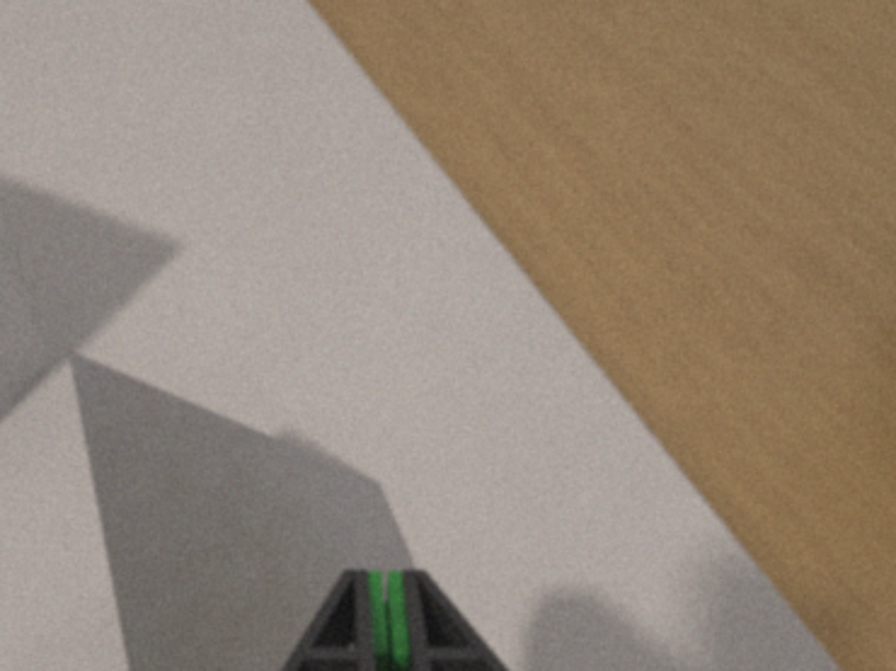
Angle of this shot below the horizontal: 47°
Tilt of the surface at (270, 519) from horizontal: 52°
